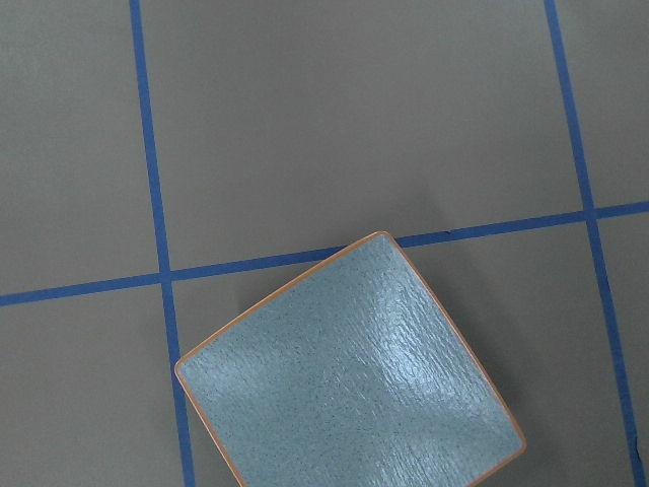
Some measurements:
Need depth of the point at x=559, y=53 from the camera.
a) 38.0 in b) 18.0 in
b
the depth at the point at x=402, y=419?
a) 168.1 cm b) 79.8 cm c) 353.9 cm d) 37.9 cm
d
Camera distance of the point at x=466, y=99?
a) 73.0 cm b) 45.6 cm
b
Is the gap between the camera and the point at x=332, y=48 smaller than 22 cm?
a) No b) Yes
a
